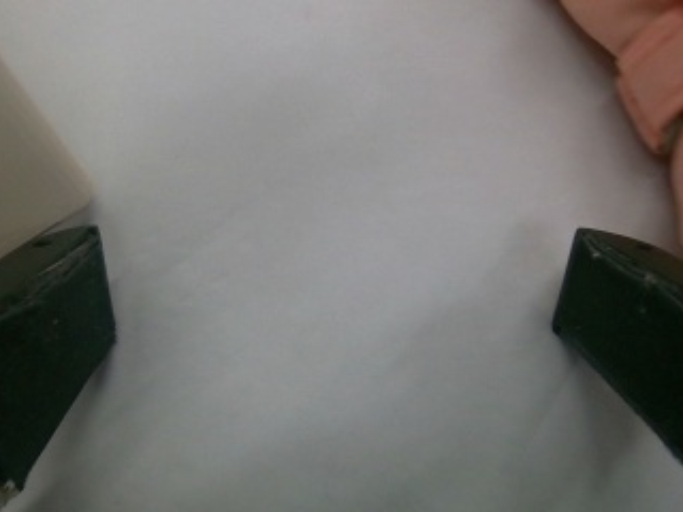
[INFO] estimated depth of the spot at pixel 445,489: 10.1 centimeters.
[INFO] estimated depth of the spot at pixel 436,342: 9.3 centimeters.
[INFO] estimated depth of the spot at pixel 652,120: 11.2 centimeters.
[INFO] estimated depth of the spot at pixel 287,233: 10.5 centimeters.
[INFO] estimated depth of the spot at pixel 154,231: 8.8 centimeters.
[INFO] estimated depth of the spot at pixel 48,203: 8.9 centimeters.
